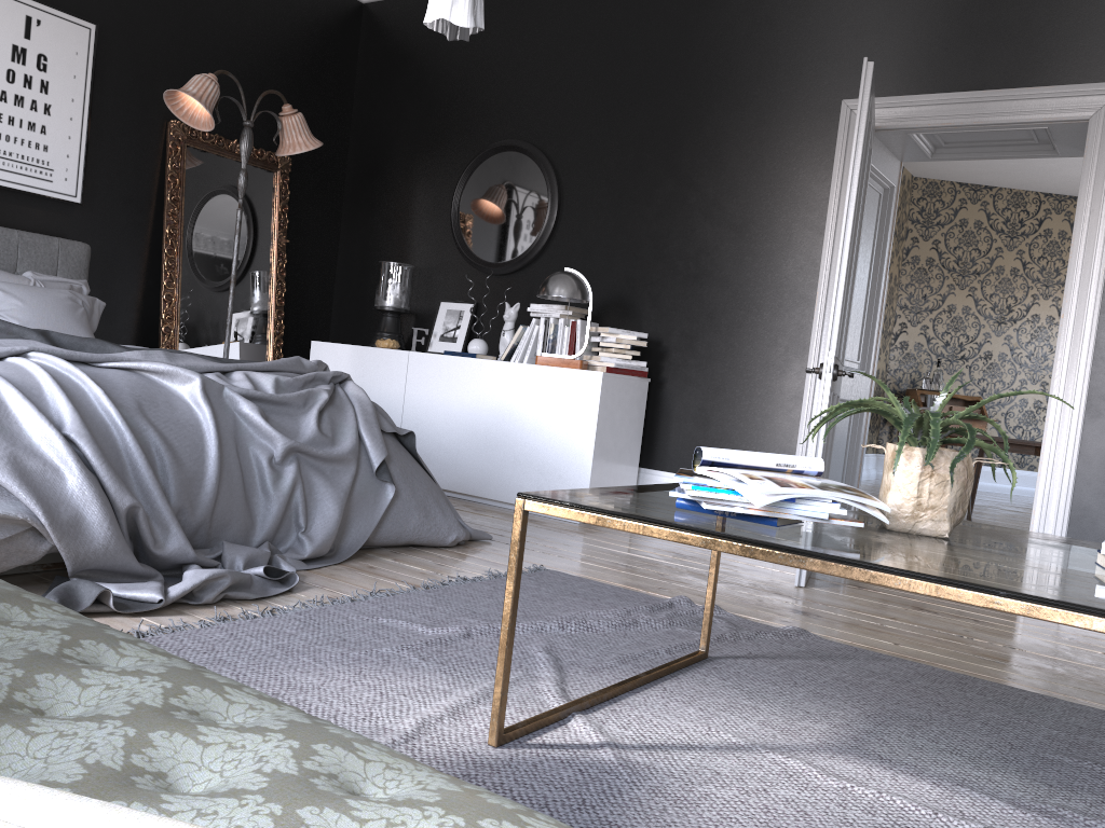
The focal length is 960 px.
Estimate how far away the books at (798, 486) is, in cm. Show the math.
Edges: (681, 486), (889, 507)
True span ~ 44.5 cm
Apparent span = sqrt((889 - 681)**2 + (507 - 486)**2) = 209 px
Depth = focal length * true span / apparent span = 960 * 44.5 / 209 = 204.4 cm
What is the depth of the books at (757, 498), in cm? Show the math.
Edges: (678, 492), (840, 502)
True span ~ 35.0 cm
Apparent span = sqrt((840 - 678)**2 + (502 - 492)**2) = 162 px
Depth = focal length * true span / apparent span = 960 * 35.0 / 162 = 207.4 cm
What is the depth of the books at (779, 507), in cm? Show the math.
Edges: (670, 492), (845, 511)
True span ~ 37.7 cm
Apparent span = sqrt((845 - 670)**2 + (511 - 492)**2) = 176 px
Depth = focal length * true span / apparent span = 960 * 37.7 / 176 = 205.6 cm
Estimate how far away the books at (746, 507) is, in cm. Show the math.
Edges: (669, 492), (839, 509)
True span ~ 36.7 cm
Apparent span = sqrt((839 - 669)**2 + (509 - 492)**2) = 171 px
Depth = focal length * true span / apparent span = 960 * 36.7 / 171 = 206.0 cm
